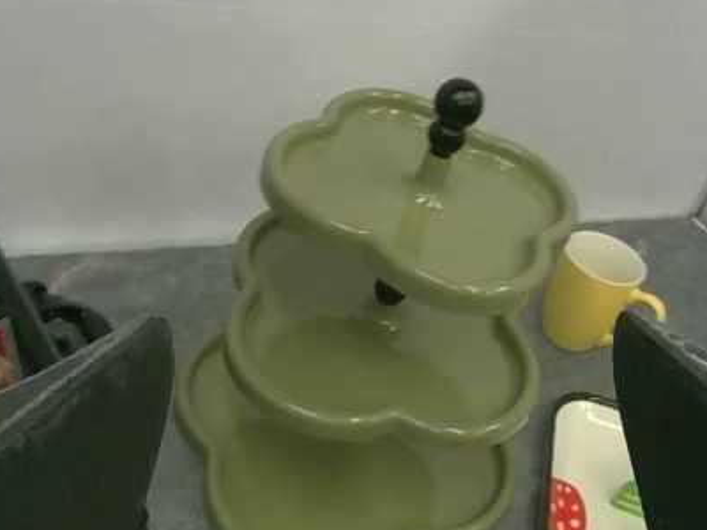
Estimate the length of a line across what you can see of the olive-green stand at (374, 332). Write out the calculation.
Physical span ≈ 20.8 cm
Opposite edges: (239, 299), (536, 373)
Span in pixels = √((536 - 239)² + (373 - 299)²) = 306 px
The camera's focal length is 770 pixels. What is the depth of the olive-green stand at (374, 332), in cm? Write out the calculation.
Distance from the camera = focal length × physical span / span in pixels = 770 × 20.8 / 306 = 52.3 cm
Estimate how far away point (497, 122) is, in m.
0.852
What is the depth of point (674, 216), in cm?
104.3
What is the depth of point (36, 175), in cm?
68.5
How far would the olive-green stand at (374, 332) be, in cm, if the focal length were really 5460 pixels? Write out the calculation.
Distance from the camera = focal length × physical span / span in pixels = 5460 × 20.8 / 306 = 371.1 cm
